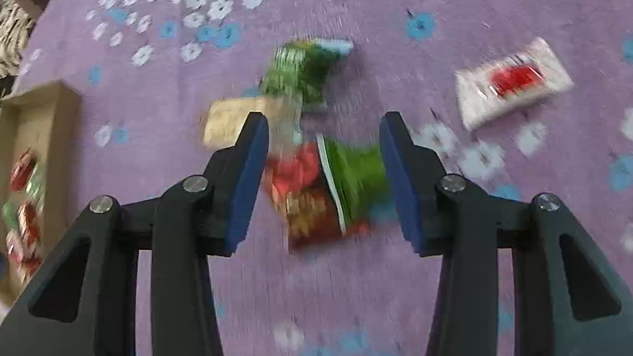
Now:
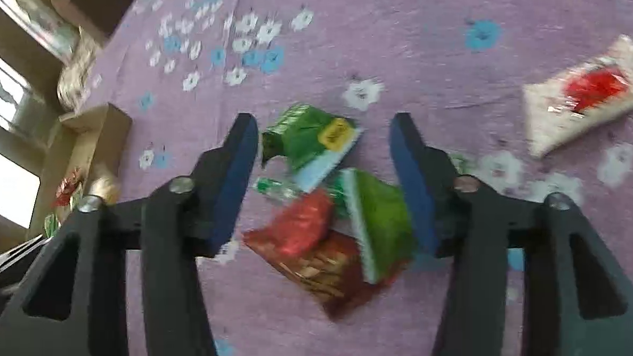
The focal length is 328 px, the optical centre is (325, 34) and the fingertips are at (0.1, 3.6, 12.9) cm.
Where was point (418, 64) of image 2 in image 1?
[365, 46]
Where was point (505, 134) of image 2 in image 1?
[441, 109]
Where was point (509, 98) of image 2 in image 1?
[443, 81]
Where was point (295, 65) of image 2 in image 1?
[251, 43]
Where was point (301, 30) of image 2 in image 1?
[254, 9]
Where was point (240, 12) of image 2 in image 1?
out of view
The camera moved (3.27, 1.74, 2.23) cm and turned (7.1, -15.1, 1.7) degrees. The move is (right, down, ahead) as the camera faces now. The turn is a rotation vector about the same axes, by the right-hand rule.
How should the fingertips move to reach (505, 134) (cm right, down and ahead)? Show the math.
In image 1: (441, 109)
Lens distortion: too large to triangulate
Depth ≈ 13.9 cm
Right of the camera ≈ 9.0 cm
Down from the camera ≈ 4.9 cm
From the fingertips = (right, down, depth) - fingertips = (9.0, 4.9, 13.9) - (0.1, 3.6, 12.9) = (8.9, 1.3, 1.0) cm
Would closing now pinch that exact spot? no
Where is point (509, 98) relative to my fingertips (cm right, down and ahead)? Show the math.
In image 1: (443, 81)
Lens distortion: too large to triangulate
Depth ≈ 14.9 cm
Right of the camera ≈ 9.6 cm
Down from the camera ≈ 3.3 cm
From the fingertips = (right, down, depth) - fingertips = (9.6, 3.3, 14.9) - (0.1, 3.6, 12.9) = (9.5, -0.3, 2.0) cm
Would closing now pinch that exact spot? no
